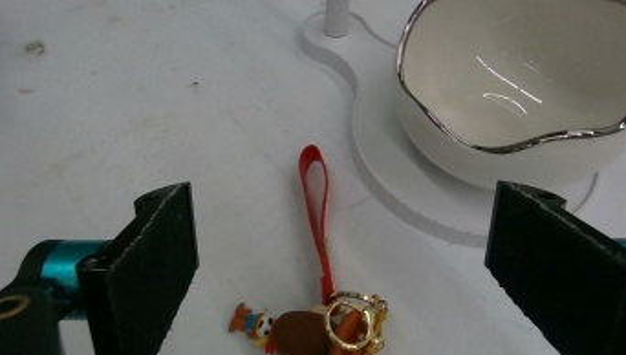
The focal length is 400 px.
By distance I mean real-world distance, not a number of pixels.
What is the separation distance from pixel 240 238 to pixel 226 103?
11.9 cm

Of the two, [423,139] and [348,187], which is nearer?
[423,139]

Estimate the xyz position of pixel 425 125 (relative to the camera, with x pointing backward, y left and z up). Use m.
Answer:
(-0.213, -0.059, 0.027)

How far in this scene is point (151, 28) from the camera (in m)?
0.362

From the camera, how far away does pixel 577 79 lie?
244mm

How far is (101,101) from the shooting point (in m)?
0.307

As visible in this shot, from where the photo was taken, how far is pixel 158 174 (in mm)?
268

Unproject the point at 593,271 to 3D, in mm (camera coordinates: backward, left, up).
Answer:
(-72, -50, -17)

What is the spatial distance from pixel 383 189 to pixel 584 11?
0.479ft

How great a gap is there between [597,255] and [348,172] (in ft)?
0.669

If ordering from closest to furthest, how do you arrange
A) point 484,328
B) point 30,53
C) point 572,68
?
point 484,328, point 572,68, point 30,53

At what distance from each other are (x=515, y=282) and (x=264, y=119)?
9.13 inches

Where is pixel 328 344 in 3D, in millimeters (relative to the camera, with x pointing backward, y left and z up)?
(-186, -7, -79)

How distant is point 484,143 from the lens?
26.5cm

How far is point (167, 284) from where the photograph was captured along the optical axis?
0.272 ft

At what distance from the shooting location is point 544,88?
0.258 meters

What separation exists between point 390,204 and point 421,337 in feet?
0.265

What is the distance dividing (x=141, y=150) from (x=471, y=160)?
216 mm

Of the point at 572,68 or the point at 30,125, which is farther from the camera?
the point at 30,125

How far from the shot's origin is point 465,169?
0.714 ft

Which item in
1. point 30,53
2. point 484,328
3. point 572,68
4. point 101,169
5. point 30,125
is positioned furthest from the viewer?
point 30,53

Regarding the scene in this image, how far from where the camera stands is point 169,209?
0.280 feet

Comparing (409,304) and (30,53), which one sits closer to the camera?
(409,304)
